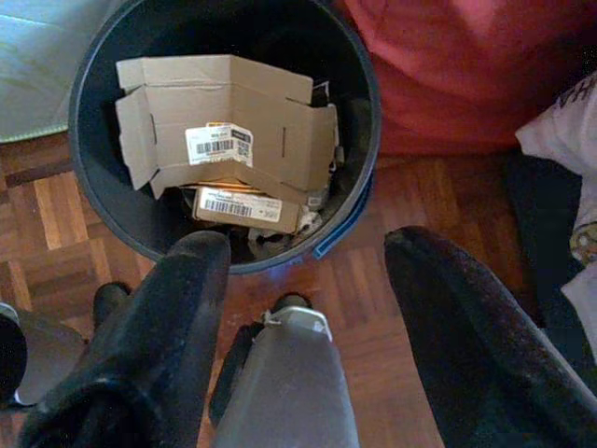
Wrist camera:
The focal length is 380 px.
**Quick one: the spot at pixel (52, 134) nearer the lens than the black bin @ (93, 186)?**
No

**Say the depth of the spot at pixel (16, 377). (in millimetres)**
Roughly 340 mm

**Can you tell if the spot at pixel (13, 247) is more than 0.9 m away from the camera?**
No

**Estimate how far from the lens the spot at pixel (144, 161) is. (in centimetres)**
Roughly 44 cm

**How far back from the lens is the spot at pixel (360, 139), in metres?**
Roughly 0.38 m

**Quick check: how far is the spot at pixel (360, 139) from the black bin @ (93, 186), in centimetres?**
Roughly 27 cm

